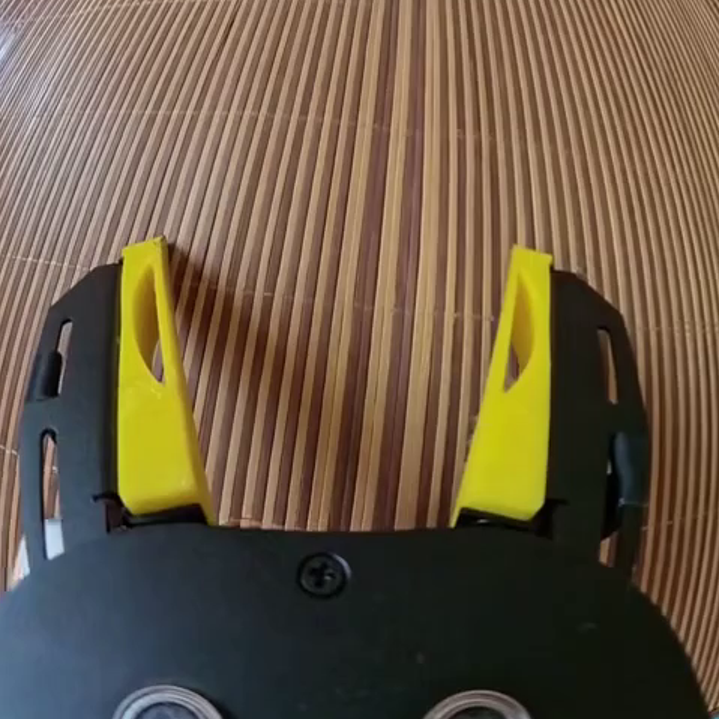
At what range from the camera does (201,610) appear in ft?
0.167

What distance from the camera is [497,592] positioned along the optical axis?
0.176 ft

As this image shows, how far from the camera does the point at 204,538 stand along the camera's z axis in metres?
0.057

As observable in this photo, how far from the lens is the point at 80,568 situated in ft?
0.169

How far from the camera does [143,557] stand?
54mm

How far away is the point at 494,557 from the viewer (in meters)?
0.057

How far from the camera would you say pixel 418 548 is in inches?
2.27

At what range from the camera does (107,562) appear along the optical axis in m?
0.053

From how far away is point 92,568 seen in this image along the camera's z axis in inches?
2.04

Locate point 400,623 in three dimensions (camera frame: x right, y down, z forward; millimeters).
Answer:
(5, 35, 52)

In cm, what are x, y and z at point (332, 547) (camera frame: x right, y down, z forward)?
(-0.3, 2.6, 5.7)

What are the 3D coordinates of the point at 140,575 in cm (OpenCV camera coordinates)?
(-3.0, 3.2, 5.3)
